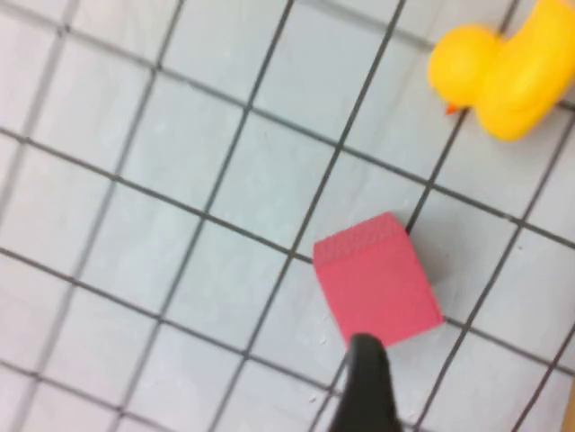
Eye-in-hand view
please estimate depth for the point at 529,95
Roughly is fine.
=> Approx. 7 inches
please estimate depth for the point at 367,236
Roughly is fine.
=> Approx. 8 inches
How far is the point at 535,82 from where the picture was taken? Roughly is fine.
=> Approx. 7 inches
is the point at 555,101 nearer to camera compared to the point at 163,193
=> Yes
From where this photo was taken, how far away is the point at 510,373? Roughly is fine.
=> Approx. 9 inches
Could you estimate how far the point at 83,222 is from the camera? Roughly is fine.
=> Approx. 9 inches
